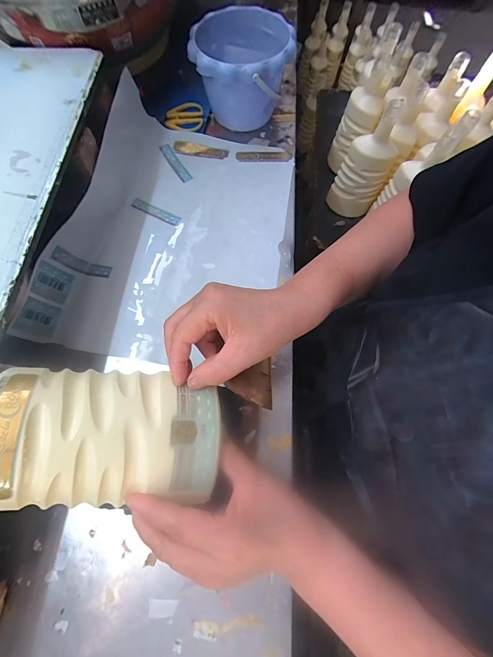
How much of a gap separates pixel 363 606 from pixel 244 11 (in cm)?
72.6

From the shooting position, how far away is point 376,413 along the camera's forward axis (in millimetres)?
240

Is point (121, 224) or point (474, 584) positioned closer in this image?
point (474, 584)

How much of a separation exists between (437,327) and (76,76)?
488 mm

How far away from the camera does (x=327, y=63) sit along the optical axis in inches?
53.91

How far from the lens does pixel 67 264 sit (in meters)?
0.41

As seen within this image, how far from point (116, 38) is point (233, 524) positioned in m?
0.58

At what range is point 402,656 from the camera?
0.736 ft

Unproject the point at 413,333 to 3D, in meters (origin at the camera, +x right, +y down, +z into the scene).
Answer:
(0.123, 0.003, 0.226)

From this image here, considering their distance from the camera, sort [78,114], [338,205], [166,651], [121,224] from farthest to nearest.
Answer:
[338,205] > [121,224] > [78,114] > [166,651]

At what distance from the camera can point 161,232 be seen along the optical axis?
45.1cm

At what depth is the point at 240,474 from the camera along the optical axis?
0.25 meters

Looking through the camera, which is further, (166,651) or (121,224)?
(121,224)

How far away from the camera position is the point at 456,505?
0.647 feet

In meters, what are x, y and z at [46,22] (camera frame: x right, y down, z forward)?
(-0.242, -0.370, 0.363)

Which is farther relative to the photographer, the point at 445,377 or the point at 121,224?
the point at 121,224

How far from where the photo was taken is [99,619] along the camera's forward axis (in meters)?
0.30

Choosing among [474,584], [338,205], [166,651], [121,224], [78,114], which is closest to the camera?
[474,584]

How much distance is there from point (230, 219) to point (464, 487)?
411mm

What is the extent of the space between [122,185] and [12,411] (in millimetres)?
381

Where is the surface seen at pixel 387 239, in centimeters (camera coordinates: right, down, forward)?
(14.1, -9.0, 30.5)

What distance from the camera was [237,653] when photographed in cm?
29.1

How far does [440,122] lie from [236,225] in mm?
563
